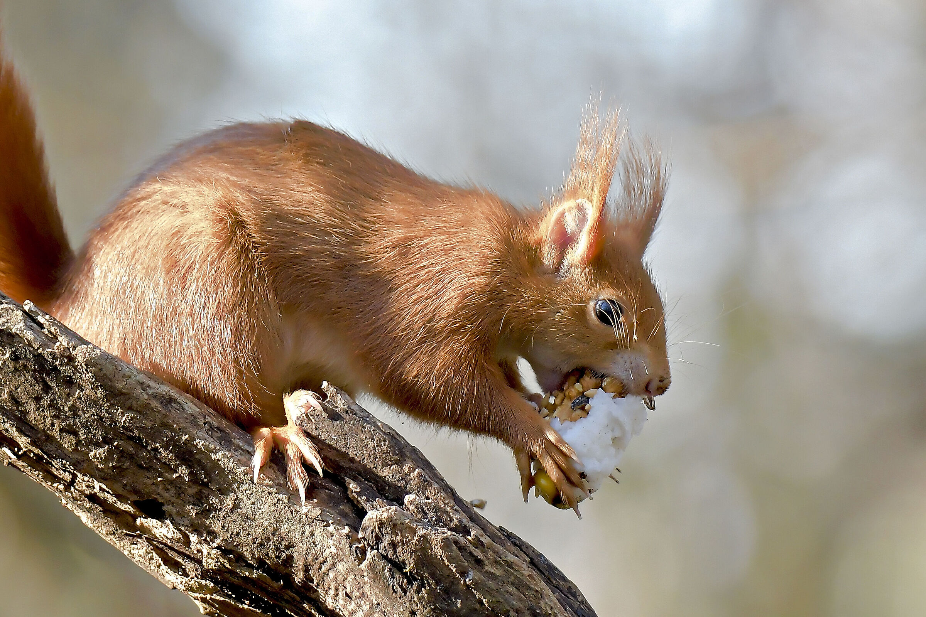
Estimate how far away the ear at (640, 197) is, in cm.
297.2
